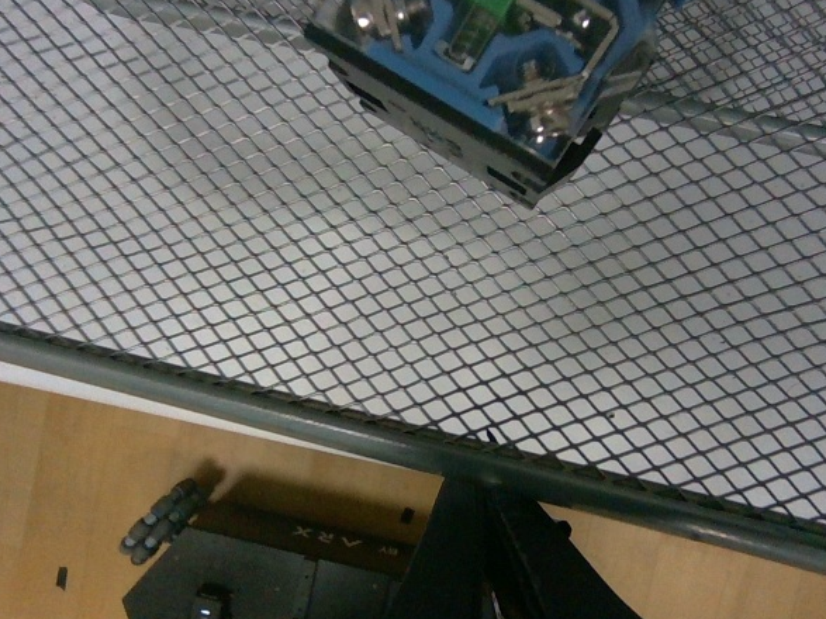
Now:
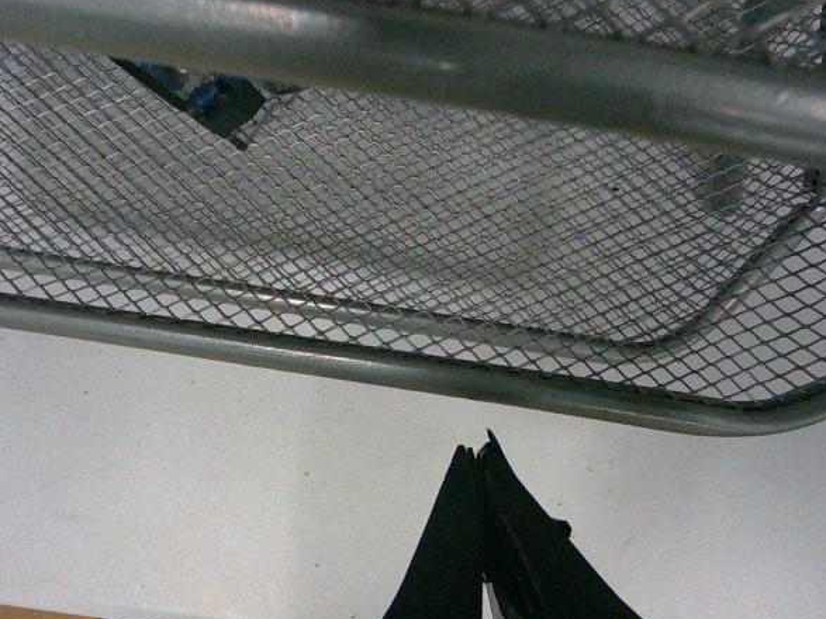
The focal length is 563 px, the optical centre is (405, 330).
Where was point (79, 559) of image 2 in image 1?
hidden
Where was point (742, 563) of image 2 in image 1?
out of view
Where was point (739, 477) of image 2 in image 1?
out of view
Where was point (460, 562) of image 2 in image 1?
on the gripper
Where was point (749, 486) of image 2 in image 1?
out of view
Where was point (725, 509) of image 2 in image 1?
out of view
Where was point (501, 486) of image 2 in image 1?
on the gripper
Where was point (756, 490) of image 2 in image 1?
out of view
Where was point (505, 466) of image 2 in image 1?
on the gripper
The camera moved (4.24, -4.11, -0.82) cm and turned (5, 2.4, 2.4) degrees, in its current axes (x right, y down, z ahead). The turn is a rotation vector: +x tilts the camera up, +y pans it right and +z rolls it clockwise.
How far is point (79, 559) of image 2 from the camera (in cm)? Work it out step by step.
In image 1: hidden, so can't triangulate
Estimated depth ≈ 19.9 cm
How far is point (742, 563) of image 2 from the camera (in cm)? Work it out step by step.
In image 1: out of view, so can't triangulate
Estimated depth ≈ 18.8 cm
